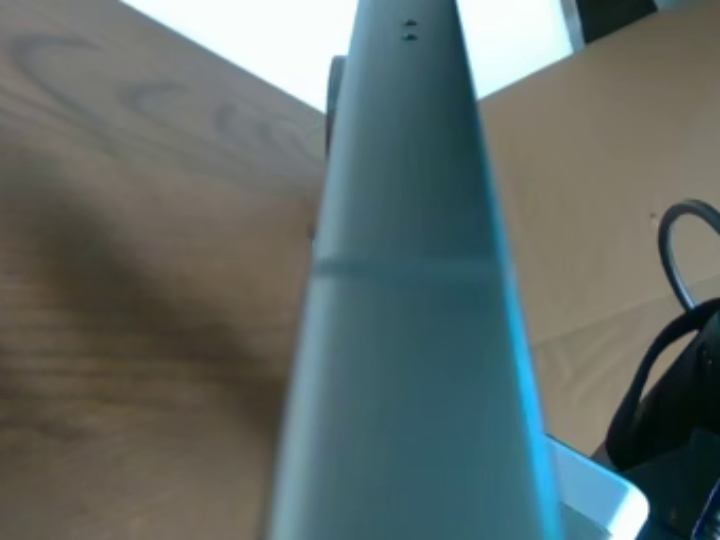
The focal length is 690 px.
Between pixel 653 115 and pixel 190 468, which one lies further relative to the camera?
pixel 653 115

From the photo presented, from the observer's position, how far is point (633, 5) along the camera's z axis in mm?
1045

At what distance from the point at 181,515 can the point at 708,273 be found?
2.714 feet

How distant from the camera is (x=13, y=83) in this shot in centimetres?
44.9

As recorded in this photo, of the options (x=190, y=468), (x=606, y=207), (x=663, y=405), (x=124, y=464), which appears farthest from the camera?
(x=606, y=207)

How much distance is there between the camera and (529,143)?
108.8 cm

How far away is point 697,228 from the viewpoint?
978 mm

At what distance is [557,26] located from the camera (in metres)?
0.97

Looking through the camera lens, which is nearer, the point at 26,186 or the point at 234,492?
the point at 234,492

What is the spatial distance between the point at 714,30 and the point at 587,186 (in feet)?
0.97

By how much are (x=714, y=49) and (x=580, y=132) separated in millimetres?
228

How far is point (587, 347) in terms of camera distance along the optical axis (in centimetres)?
103.5

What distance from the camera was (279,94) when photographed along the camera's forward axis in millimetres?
869

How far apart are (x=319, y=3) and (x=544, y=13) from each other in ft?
1.20

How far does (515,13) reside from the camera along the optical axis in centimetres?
89.6

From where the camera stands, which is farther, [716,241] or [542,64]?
[542,64]

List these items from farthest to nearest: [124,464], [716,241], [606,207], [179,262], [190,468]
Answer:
[606,207], [716,241], [179,262], [190,468], [124,464]

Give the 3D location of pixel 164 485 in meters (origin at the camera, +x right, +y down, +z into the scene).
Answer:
(-0.117, 0.130, 0.432)

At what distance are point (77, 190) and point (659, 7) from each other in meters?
0.93

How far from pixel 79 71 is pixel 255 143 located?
0.25 metres

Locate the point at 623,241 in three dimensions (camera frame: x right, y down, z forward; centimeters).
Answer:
(40.0, -4.4, 101.9)

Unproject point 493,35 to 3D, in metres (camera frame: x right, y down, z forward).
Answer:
(0.187, -0.328, 0.937)

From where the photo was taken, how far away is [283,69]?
0.84 metres
